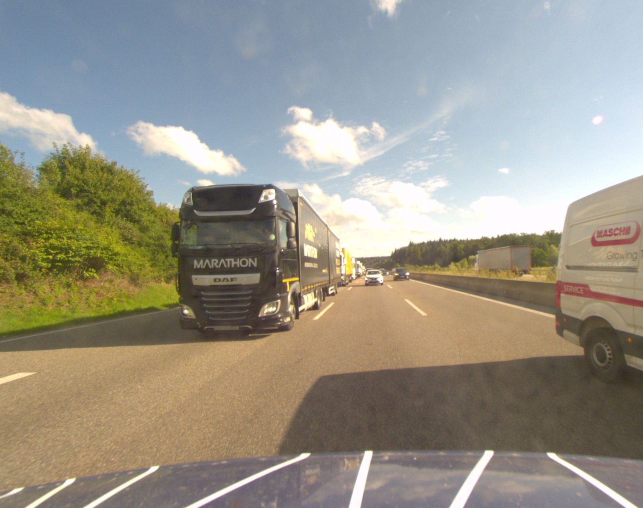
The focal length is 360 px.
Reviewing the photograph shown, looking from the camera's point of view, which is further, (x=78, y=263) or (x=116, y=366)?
(x=78, y=263)

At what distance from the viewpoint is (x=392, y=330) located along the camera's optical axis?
31.1ft

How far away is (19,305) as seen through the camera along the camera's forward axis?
644 inches

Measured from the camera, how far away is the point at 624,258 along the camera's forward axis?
3.69 m

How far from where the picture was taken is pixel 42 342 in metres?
10.5

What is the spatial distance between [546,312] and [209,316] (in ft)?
22.7

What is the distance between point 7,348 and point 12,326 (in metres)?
5.75

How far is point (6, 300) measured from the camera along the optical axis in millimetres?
16596

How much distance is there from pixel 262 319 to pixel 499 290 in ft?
45.7

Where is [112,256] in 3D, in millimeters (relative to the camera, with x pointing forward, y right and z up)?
(21904, -11400, -241)

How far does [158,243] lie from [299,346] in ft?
84.5

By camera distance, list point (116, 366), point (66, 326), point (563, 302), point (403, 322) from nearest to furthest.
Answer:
point (563, 302) → point (116, 366) → point (403, 322) → point (66, 326)

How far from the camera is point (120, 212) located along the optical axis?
99.0 ft

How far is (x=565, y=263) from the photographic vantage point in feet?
16.0

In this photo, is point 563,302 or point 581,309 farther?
point 563,302

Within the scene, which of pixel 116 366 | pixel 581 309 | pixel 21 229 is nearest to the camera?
pixel 581 309

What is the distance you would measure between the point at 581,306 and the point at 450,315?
292 inches

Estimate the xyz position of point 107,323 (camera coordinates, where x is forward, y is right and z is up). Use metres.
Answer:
(15.05, -8.11, -2.74)

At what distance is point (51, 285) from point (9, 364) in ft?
44.9

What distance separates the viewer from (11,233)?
18.7m

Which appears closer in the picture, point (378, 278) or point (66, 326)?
point (66, 326)

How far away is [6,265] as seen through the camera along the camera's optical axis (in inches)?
683

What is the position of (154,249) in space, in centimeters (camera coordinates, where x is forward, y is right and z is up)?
(2963, -1244, 27)
